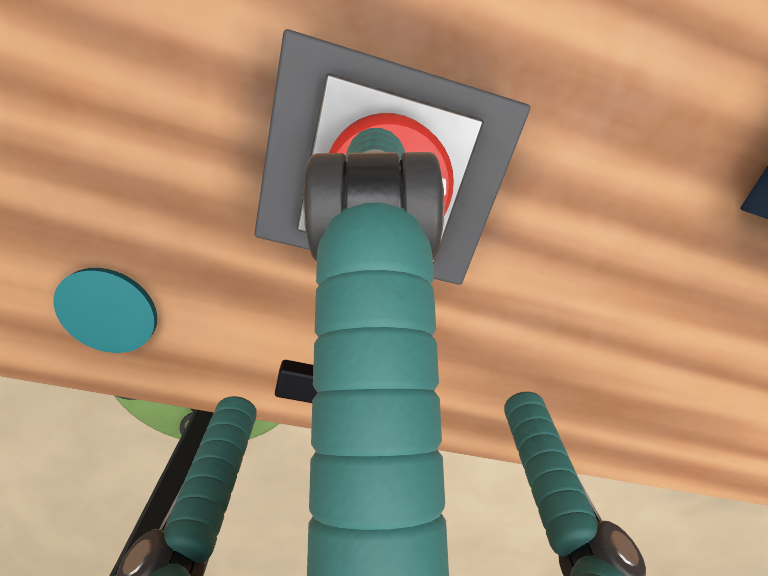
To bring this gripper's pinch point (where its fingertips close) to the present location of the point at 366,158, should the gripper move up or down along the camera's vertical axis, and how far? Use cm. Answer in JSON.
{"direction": "up", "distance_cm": 3.2}

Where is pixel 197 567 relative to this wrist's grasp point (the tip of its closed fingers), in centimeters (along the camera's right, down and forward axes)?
(-4.7, 5.6, -2.4)

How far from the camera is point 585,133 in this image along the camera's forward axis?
0.838 feet

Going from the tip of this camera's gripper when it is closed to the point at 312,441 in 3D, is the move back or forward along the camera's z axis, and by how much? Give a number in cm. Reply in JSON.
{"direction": "back", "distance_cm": 9.0}

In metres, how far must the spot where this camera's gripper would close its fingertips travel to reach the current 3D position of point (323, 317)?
0.089

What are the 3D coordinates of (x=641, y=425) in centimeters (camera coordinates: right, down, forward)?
(22.7, 12.1, 36.7)

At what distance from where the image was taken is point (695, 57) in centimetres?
23.9

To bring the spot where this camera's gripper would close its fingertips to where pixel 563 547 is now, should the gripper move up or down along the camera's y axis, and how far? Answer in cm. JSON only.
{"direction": "down", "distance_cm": 5.0}

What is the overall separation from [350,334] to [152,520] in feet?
3.120

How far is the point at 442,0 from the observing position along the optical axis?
222 millimetres

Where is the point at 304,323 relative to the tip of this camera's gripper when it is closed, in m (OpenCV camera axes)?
(-0.057, 0.009, 0.175)

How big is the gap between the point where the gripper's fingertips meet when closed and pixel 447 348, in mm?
199

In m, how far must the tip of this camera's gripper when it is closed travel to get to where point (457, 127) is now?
0.118

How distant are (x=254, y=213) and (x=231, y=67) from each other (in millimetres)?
83

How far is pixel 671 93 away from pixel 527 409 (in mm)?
227

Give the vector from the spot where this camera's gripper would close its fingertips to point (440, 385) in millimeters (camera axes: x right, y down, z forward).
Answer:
(47, 62, 206)

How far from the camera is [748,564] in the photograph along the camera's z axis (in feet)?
6.488

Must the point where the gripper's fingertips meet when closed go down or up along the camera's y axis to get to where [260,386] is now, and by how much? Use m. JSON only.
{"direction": "down", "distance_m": 0.061}

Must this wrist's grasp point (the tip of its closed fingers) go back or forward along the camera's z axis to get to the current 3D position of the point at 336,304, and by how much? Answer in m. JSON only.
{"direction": "back", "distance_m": 0.089}

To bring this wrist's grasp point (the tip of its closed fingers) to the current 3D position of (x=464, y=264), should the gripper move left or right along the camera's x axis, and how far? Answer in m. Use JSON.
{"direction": "right", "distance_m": 0.047}
